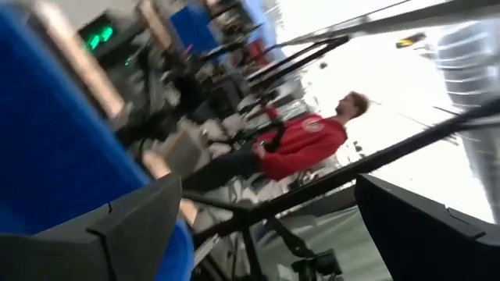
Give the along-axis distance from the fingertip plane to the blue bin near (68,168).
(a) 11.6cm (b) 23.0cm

(b)

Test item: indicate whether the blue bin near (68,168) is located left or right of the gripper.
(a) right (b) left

(b)

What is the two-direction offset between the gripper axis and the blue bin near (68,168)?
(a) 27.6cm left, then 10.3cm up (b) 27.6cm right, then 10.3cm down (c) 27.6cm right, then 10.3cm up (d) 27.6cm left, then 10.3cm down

(d)

